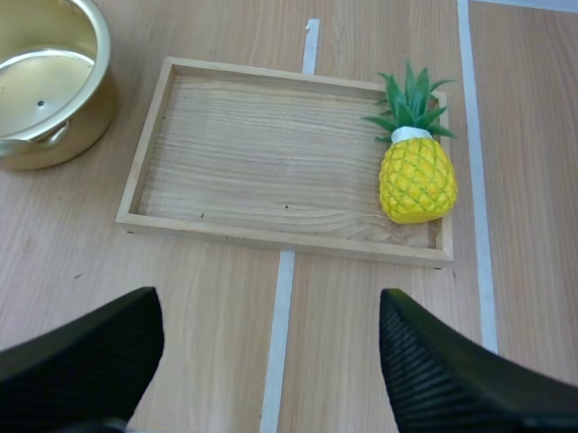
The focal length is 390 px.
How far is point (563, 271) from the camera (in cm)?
33.3
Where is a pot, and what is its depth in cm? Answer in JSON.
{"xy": [52, 91], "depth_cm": 34.8}
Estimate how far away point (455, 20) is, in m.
0.425
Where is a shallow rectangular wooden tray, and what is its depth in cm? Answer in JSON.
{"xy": [257, 157], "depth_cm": 34.1}
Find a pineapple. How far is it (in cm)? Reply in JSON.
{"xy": [419, 190], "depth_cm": 27.9}
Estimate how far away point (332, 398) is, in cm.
28.5
